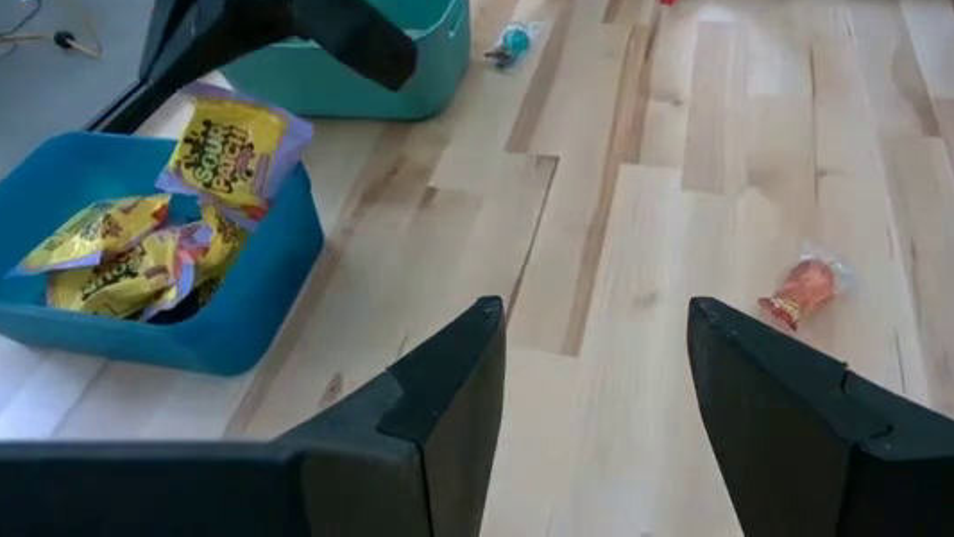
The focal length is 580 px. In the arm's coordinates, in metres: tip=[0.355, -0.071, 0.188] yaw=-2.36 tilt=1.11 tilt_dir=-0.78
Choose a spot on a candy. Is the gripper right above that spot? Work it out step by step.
Candy: pixel (104, 230)
Going straight down, the gripper lands: below the image
Offset right in the image ≈ -0.275 m
Offset up in the image ≈ 0.167 m
Image right, in the arm's axes = (cos(yaw), sin(yaw)) = (cos(-2.36), sin(-2.36)) = (-0.710, -0.704)
Image up, in the arm's axes = (-sin(yaw), cos(yaw)) = (0.704, -0.710)
Move = offset right × image right + offset up × image up = -0.275 × (-0.710, -0.704) + 0.167 × (0.704, -0.710) = (0.313, 0.075) m
Goal = tip + move = (0.355, -0.071) + (0.313, 0.075) = (0.668, 0.004) m
Distance to move = √(0.313² + 0.075²) = 0.322 m
Lined up (within 0.02 m)? 0.322 ≥ 0.02, so no
